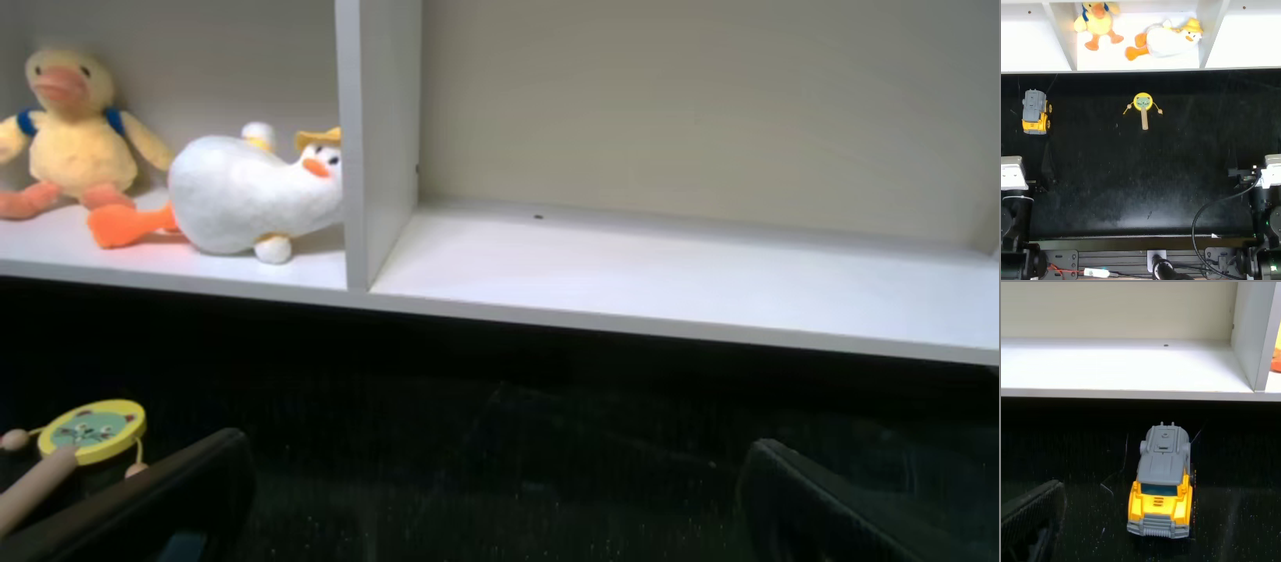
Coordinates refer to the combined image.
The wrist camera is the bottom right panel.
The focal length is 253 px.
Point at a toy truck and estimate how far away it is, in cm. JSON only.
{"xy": [1160, 485], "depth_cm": 22.1}
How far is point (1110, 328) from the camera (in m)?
0.452
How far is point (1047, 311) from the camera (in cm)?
43.8
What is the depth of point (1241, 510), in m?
0.273
